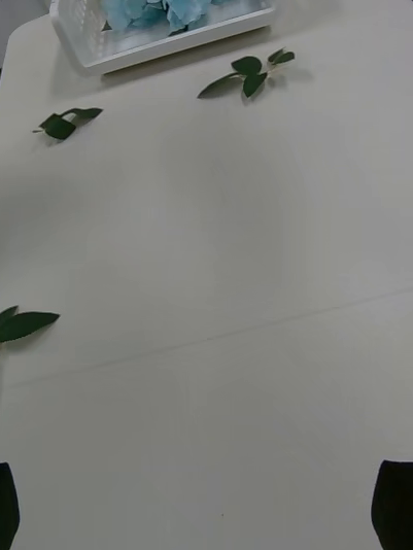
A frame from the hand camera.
Input: Find the distance between pixel <257, 149> and the camera. Give it in cm.
Output: 53.2 cm.
Input: Pixel <114, 515> is how far from the camera, in cm?
Output: 34.5 cm.
Input: What's the depth to pixel <33, 170>, in cm?
Output: 62.3 cm.
Input: Who's farther from the camera here, pixel <82, 57> or pixel <60, 374>?
Output: Pixel <82, 57>.
Input: Work out which of pixel <383, 157> and pixel <159, 400> is closer to the camera.
Output: Pixel <159, 400>.
